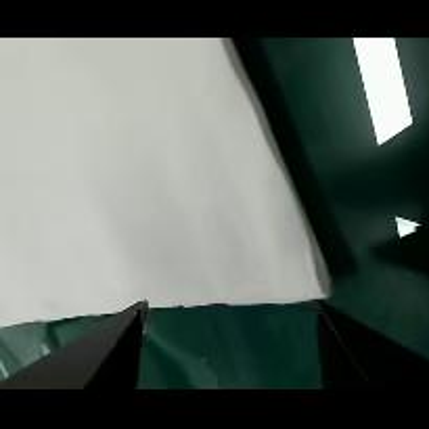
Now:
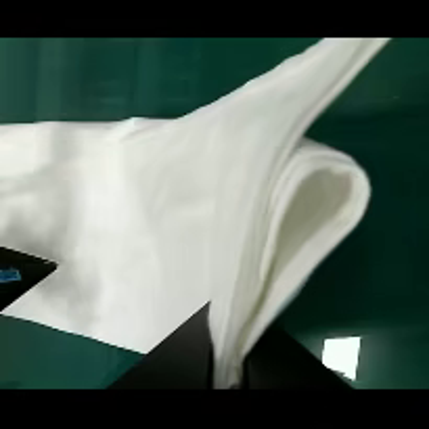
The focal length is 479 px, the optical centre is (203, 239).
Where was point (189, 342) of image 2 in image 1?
on the gripper
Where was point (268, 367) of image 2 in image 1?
on the gripper
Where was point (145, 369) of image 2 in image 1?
on the gripper
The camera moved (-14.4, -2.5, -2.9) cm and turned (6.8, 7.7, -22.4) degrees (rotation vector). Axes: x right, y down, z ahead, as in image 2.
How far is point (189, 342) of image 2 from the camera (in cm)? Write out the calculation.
Same point in image 1: it moves with the camera, so can't triangulate
Depth by eye ~ 12.7 cm
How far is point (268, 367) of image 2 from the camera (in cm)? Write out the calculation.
Same point in image 1: it moves with the camera, so can't triangulate
Depth by eye ~ 12.2 cm
